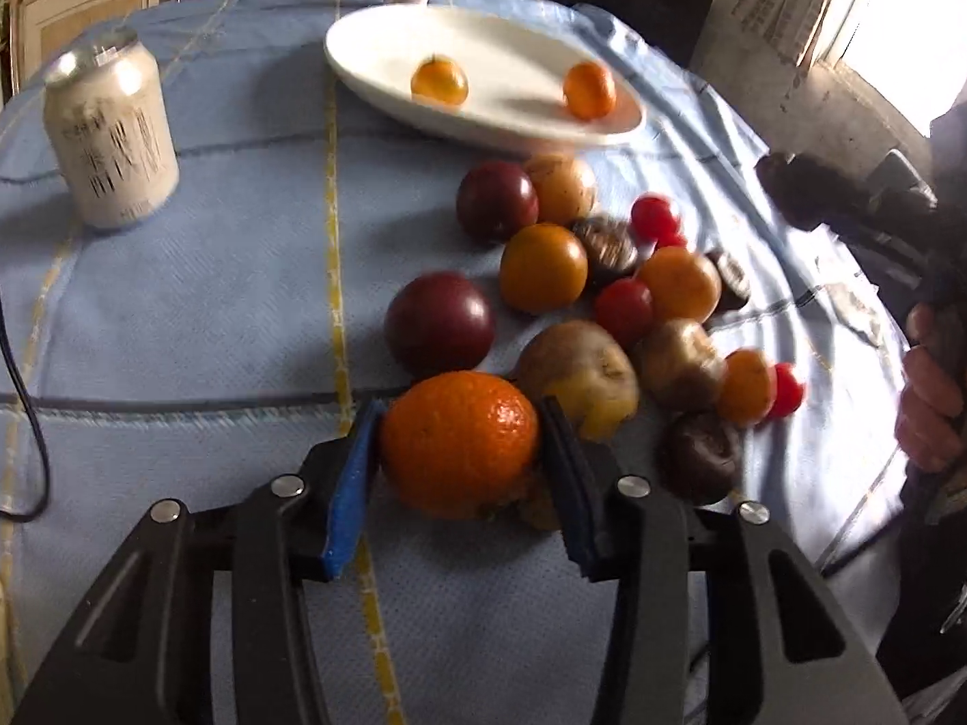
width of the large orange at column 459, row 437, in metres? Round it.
0.04 m.
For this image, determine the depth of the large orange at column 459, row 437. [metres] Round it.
0.10 m.
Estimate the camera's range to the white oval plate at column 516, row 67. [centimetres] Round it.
35 cm.
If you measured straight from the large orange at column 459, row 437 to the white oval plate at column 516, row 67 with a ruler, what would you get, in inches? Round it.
14 in.
